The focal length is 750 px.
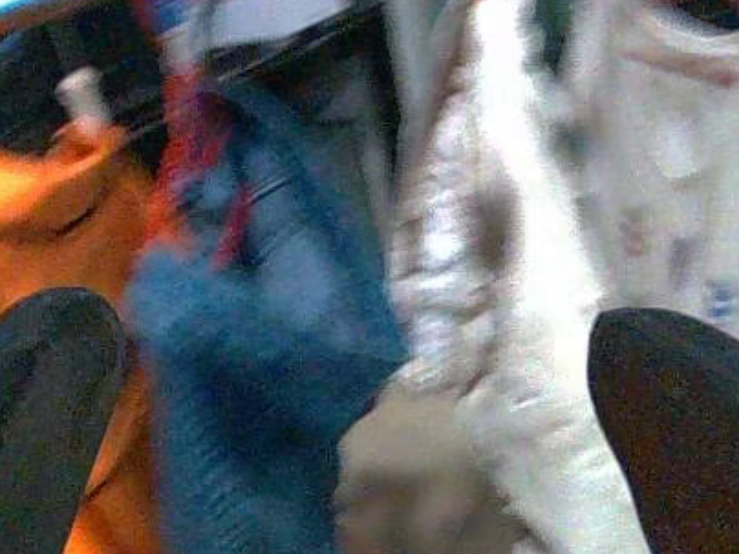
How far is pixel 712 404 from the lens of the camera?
8.0cm

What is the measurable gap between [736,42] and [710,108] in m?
0.05

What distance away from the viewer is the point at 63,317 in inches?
3.28

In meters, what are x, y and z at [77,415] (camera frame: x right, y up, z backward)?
(-0.034, -0.016, -0.083)

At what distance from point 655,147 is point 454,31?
0.652 ft

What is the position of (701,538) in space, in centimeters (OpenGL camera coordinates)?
(3.5, -2.7, -8.2)

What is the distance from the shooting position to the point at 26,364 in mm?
74

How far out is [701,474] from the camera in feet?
0.27

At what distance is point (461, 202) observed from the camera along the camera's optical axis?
21.29 inches

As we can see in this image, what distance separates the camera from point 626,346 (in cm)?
9.7

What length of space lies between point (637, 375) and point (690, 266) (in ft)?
1.81

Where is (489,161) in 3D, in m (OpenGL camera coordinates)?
(0.080, 0.079, -0.512)

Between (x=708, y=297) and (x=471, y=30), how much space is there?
27.3 cm

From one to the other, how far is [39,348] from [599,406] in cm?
7.5

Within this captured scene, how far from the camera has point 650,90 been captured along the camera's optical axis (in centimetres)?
60.3

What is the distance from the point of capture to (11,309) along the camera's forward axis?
8.5 centimetres

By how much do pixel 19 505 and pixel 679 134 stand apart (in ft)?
1.96

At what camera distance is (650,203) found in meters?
0.63
